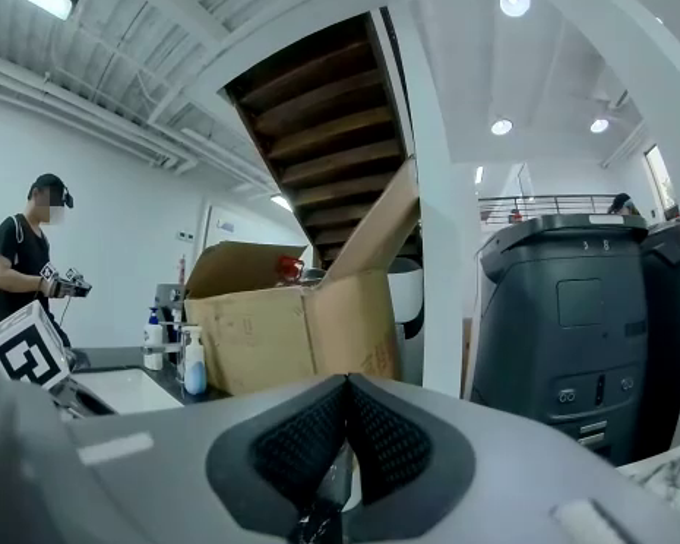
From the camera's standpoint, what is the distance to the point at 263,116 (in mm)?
1619

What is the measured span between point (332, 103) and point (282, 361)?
1.736 metres

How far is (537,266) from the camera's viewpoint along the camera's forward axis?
47.9 cm

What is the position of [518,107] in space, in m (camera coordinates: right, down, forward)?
(3.548, -3.316, 3.041)

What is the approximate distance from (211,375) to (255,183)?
2.716 meters

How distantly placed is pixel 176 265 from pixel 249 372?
2.548m

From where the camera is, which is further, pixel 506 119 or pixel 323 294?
pixel 506 119

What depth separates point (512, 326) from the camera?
53.3 cm

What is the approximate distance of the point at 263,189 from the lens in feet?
9.475

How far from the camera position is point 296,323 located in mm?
381

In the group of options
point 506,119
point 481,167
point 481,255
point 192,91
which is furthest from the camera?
point 481,167

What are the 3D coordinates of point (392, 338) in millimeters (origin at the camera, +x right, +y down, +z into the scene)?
(183, 234, 746)

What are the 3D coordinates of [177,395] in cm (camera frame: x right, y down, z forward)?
(-40.9, 31.0, 44.7)

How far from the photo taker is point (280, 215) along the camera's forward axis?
3857mm

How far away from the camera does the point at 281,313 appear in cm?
39.4

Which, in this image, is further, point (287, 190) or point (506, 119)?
point (506, 119)

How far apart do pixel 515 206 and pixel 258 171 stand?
5871 mm

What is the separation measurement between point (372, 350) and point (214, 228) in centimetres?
293.2

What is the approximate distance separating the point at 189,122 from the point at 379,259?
247.9 centimetres

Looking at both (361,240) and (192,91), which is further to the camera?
(192,91)

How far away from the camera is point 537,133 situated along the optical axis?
3610 millimetres

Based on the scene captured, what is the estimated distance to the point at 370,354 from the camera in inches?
21.56

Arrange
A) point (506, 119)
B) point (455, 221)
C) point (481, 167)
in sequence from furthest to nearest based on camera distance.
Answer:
point (481, 167) → point (506, 119) → point (455, 221)
